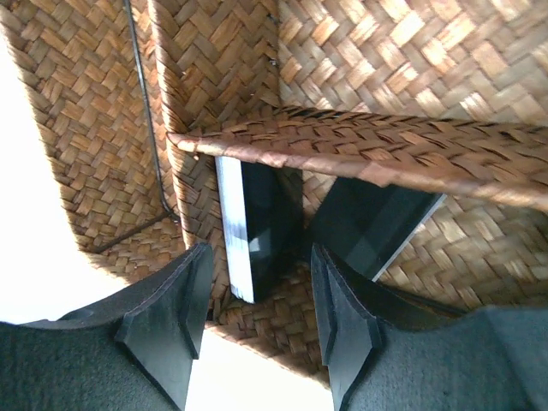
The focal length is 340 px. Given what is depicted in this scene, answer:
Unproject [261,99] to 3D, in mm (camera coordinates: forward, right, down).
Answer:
(171, -8, -56)

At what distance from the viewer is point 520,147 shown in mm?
103

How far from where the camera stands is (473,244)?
0.518 ft

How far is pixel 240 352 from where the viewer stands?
0.523 ft

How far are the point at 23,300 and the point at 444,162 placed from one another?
18.65 inches

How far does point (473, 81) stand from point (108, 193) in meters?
0.218

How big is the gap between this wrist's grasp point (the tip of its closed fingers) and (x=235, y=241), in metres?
0.019

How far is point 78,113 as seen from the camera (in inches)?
7.83

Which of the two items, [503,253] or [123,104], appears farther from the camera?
[123,104]

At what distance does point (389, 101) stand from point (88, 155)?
0.590 feet

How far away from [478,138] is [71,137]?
21.0cm

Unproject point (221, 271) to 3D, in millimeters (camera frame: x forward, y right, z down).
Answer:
(172, -28, 31)

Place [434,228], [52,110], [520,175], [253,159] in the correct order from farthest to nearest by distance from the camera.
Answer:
[52,110], [434,228], [253,159], [520,175]

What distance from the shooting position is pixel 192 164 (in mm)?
139

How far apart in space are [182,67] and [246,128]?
0.111 feet

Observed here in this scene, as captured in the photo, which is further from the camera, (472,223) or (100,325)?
(472,223)

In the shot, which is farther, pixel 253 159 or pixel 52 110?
pixel 52 110

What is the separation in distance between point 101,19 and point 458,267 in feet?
0.803

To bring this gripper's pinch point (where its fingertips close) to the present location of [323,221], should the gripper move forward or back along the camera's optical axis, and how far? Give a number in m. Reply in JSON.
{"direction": "forward", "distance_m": 0.046}

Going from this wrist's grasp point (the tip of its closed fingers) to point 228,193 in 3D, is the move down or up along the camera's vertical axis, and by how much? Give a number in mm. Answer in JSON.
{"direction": "up", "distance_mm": 26}

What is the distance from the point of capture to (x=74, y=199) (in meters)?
0.207

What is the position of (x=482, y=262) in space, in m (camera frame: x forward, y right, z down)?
(0.159, 0.098, 0.025)

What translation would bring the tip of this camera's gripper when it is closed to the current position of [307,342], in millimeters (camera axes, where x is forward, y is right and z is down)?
(8, 21, 43)

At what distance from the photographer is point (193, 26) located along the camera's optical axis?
124 mm

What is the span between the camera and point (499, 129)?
124mm

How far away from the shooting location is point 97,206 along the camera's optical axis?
220 millimetres

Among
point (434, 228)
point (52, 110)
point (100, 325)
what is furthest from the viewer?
point (52, 110)
